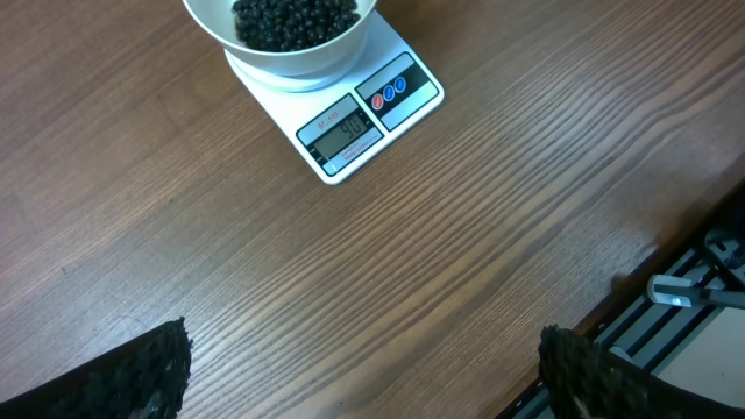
The side offset from the fingertips to the bowl located at (296, 63) works out to 62 mm to the left.
The white scale located at (342, 120) sits 295 mm from the gripper's fingertips.
Moving straight along its axis, the tool tip reaches the level of the bowl located at (296, 63) after 251 mm.
Looking through the wrist camera, the vertical separation between the gripper's forward line and the bowl located at (296, 63) is 45 mm up.
